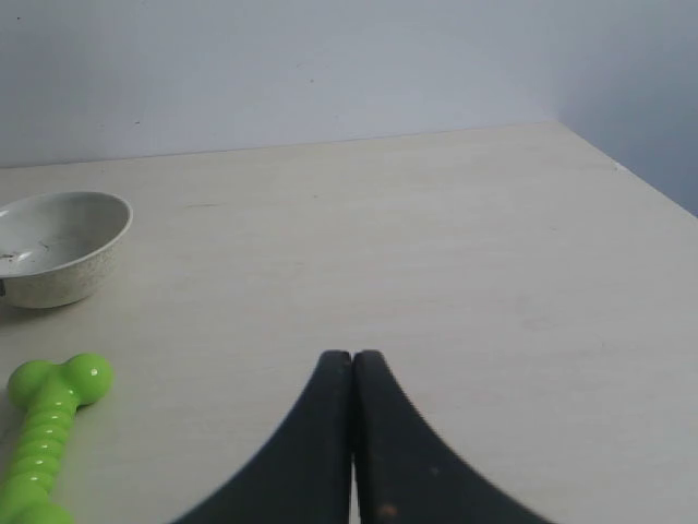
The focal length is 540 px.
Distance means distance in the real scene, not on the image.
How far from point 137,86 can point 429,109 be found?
35.8cm

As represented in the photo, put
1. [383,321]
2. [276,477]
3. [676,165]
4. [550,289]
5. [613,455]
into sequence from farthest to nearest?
1. [676,165]
2. [550,289]
3. [383,321]
4. [613,455]
5. [276,477]

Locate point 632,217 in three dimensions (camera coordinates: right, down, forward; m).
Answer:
(0.277, -0.023, 0.527)

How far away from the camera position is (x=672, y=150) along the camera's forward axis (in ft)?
2.626

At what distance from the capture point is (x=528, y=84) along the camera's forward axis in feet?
2.311

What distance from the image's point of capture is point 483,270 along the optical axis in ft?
1.498

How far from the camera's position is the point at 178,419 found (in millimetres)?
330

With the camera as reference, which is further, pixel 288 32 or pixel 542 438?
pixel 288 32

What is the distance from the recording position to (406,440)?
0.265ft

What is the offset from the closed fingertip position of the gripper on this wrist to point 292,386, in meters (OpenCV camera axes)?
(-0.037, 0.061, 0.230)

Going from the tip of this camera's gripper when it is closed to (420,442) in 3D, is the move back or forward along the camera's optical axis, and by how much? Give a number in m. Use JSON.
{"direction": "back", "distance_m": 0.040}

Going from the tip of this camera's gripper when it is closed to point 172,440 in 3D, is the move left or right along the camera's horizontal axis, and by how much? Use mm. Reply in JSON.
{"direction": "left", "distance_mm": 104}

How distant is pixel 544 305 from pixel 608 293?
55mm

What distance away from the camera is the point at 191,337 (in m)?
0.391

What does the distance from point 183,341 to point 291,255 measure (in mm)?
128

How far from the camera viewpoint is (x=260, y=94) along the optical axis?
0.656 m

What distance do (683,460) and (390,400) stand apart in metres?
0.291

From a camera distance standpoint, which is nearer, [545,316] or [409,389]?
[409,389]

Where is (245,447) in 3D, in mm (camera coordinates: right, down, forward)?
(-59, 119, 314)

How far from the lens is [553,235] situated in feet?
1.646

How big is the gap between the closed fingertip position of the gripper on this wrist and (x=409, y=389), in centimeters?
23.9

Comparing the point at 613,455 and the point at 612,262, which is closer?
the point at 613,455

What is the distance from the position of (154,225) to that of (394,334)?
27.6cm

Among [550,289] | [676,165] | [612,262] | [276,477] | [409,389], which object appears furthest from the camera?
[676,165]

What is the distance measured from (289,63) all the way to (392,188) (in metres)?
0.200

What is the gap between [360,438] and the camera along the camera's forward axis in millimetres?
93

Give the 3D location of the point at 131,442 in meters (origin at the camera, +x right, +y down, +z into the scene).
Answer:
(-0.126, 0.117, 0.317)
